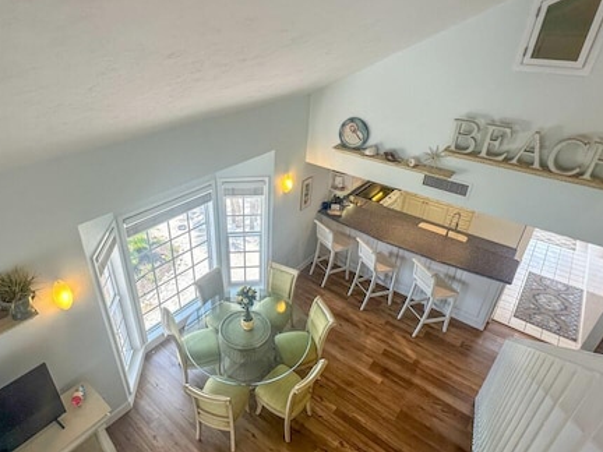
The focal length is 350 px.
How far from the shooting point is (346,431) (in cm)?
370

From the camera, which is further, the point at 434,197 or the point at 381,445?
the point at 434,197

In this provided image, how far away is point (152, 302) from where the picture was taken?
4187mm

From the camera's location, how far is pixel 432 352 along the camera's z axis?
15.5 ft

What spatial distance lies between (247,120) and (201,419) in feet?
9.99

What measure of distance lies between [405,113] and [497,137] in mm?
961

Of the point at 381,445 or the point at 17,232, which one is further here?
the point at 381,445

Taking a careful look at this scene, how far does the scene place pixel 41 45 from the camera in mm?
900

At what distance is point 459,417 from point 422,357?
0.75 metres

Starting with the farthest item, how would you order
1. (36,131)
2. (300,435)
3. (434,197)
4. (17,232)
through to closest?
(434,197)
(300,435)
(17,232)
(36,131)

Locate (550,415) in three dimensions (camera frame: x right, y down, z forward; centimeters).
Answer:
(113, 87, 182)

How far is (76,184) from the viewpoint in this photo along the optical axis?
2.42 meters

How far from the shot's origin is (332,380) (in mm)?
4179

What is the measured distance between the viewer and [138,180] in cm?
290

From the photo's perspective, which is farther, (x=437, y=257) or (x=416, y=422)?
(x=437, y=257)

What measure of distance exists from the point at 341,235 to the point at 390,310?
130 centimetres

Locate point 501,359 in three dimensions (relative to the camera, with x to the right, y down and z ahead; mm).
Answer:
(1895, 1280, 3721)

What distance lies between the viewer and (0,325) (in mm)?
2142

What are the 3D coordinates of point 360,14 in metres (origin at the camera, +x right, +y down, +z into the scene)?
(0.31, -1.18, 1.96)

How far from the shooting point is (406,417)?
393 cm

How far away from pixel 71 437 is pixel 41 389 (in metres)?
0.47

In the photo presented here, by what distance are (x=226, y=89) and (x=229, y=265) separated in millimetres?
3213

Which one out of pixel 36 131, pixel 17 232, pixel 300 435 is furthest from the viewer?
pixel 300 435
